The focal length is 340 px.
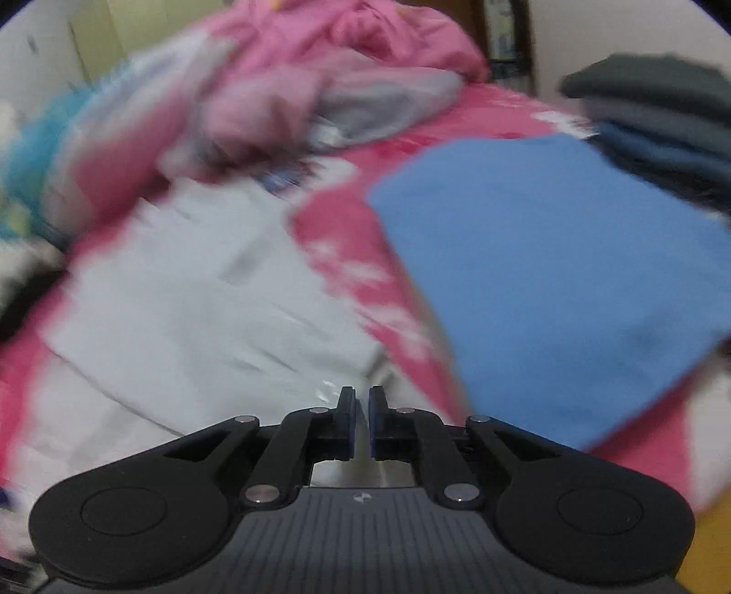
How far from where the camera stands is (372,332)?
22.5 centimetres

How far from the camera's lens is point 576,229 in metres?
0.159

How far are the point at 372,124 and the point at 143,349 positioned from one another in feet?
1.534

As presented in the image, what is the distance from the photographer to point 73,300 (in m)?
0.349

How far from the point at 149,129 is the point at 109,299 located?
37.8 cm

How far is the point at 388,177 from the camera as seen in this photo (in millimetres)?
283

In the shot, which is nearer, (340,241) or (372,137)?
(340,241)

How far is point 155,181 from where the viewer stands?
0.578 metres

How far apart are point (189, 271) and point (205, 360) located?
13.2cm

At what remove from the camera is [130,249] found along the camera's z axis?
40.3cm

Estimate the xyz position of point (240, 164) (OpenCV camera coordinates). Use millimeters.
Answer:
(-215, -263, 536)

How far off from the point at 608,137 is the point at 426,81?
0.449 m

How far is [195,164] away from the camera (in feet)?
1.673

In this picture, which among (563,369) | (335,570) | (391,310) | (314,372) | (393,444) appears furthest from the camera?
(391,310)

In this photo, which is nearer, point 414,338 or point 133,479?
point 133,479

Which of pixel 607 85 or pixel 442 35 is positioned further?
pixel 442 35

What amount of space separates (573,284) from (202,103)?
0.683m

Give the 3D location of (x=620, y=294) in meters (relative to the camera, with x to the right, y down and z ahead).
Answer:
(0.115, -0.009, 0.121)

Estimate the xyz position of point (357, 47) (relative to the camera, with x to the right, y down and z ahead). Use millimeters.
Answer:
(-13, -658, 657)

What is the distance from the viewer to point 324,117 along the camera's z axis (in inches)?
18.97

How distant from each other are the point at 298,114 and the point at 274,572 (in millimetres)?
535

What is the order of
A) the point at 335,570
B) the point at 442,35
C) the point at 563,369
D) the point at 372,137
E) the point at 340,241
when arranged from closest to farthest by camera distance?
the point at 335,570
the point at 563,369
the point at 340,241
the point at 372,137
the point at 442,35

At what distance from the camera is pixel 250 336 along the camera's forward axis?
9.05 inches
